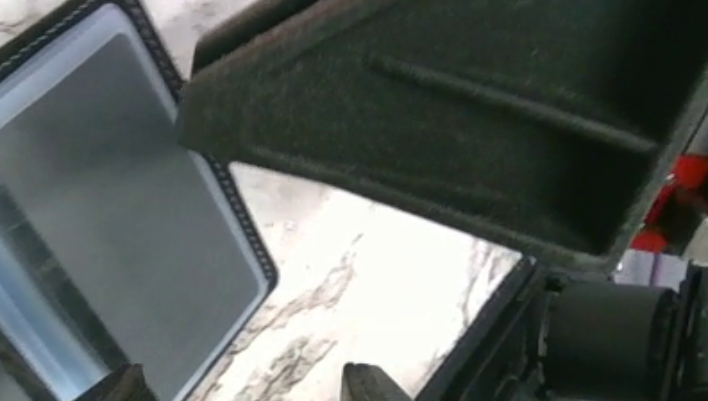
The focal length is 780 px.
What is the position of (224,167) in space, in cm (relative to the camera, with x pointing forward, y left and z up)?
(22.6, 3.8, 0.9)

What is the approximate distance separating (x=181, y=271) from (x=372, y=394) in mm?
102

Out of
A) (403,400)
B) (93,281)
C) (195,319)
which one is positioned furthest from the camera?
(195,319)

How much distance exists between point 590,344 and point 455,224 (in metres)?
0.266

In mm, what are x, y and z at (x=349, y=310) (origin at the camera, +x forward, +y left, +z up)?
(285, 2, -41)

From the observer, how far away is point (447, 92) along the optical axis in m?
0.137

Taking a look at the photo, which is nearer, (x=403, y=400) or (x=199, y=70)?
(x=403, y=400)

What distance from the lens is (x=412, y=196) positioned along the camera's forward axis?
0.467 feet

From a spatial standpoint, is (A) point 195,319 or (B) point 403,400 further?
(A) point 195,319

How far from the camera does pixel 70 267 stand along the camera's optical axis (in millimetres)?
179

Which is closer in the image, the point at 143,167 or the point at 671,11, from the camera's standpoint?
the point at 671,11

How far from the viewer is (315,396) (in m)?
0.269

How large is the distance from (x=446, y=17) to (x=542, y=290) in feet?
0.967

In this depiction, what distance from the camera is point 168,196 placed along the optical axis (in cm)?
20.5

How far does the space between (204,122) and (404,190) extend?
0.124 feet

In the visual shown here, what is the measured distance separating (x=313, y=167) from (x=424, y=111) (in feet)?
0.072

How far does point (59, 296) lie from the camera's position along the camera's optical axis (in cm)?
17.5

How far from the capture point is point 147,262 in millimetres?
198

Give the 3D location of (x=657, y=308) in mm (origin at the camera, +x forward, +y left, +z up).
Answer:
(374, -141, -52)

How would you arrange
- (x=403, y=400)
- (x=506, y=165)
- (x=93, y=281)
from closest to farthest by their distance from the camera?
(x=403, y=400) → (x=506, y=165) → (x=93, y=281)

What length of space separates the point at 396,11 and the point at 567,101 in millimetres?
32

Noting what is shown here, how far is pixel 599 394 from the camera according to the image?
15.27 inches

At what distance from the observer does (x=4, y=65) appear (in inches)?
6.63
